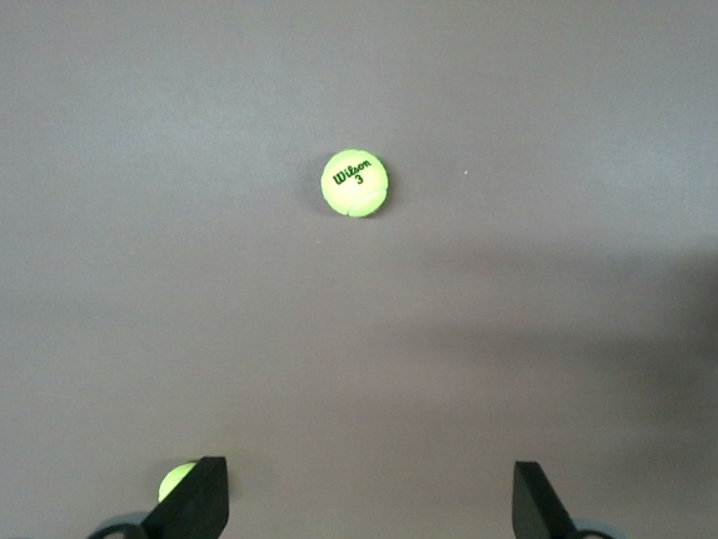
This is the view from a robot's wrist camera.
<question>Tell me how far into the scene the tennis ball located at (354, 181) sits, measured from the camera. In cm, please.</question>
<answer>It's roughly 47.9 centimetres from the lens.</answer>
<question>Give me the width of the tennis ball located at (354, 181), please. In cm, please.</question>
<answer>The tennis ball located at (354, 181): about 6.6 centimetres.</answer>
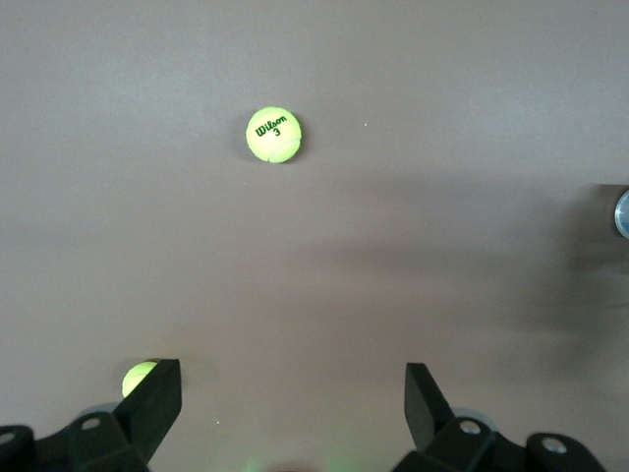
<question>Tell me how far into the scene the tennis ball located at (273, 132) sits, measured from the camera. In cm, please.</question>
<answer>It's roughly 45.6 centimetres from the lens.</answer>
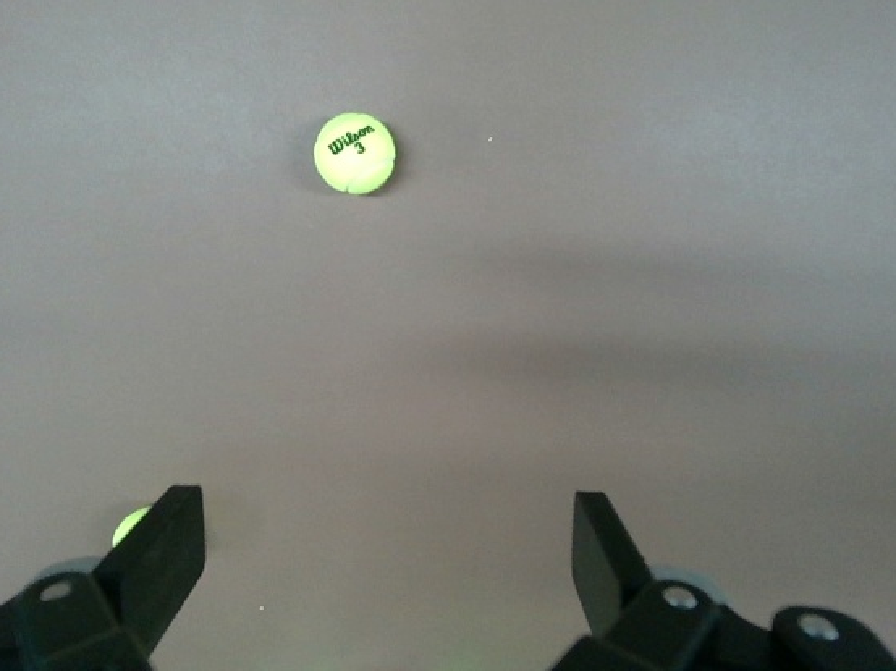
<question>Tell me how far into the scene the tennis ball located at (353, 152) sits, measured from the camera. In cm, please.</question>
<answer>It's roughly 51.3 centimetres from the lens.</answer>
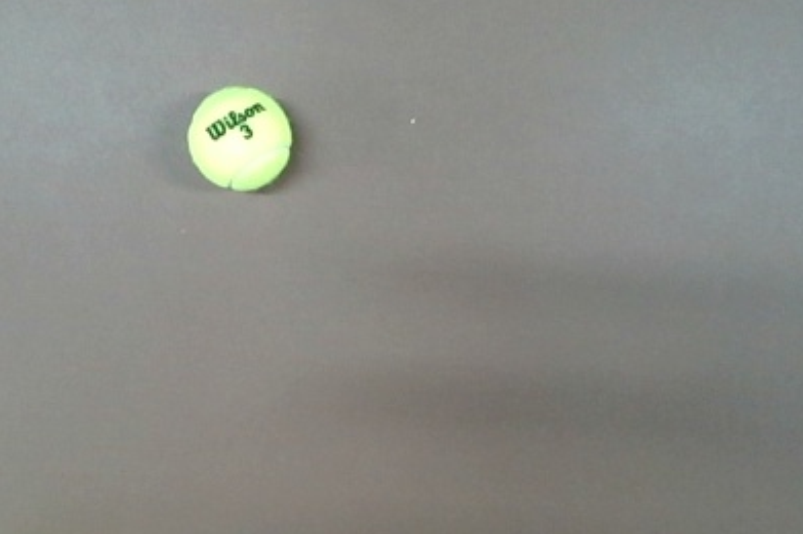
<question>Tell me how far into the scene the tennis ball located at (239, 132) sits, measured from the camera. In cm, please.</question>
<answer>It's roughly 50.9 centimetres from the lens.</answer>
